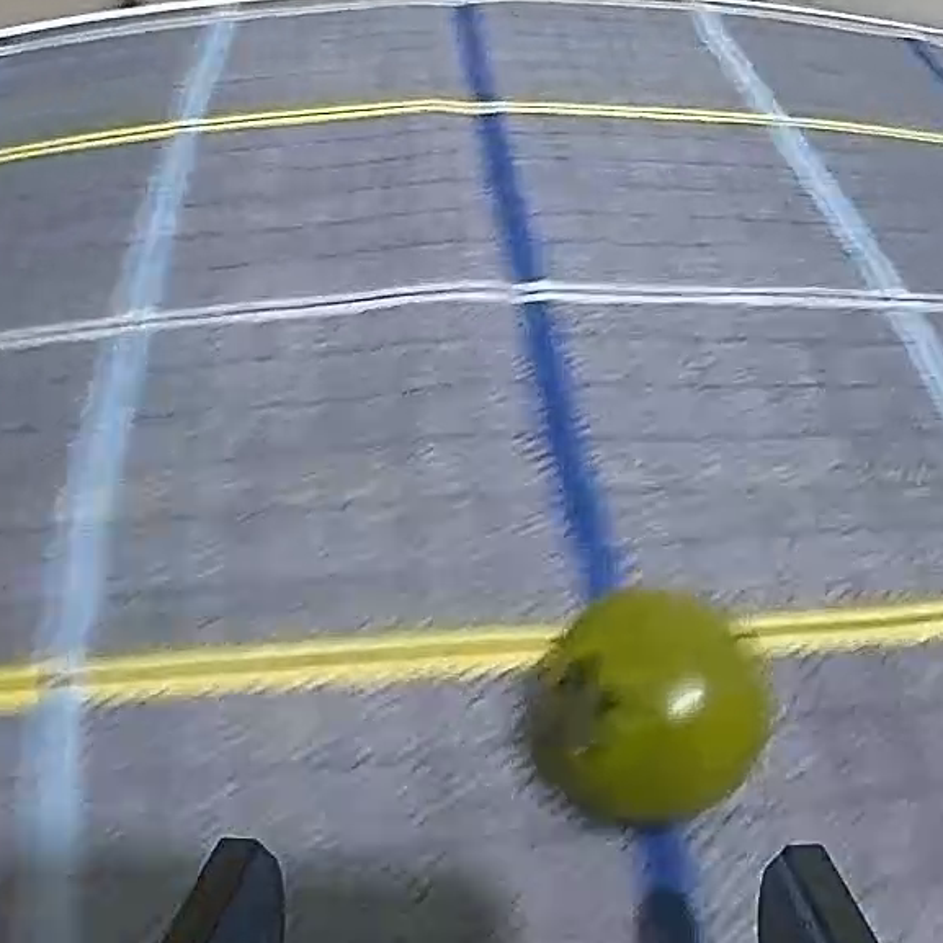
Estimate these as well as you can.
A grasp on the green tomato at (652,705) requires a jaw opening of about 1.4 inches.
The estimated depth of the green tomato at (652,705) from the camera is 5.7 inches.
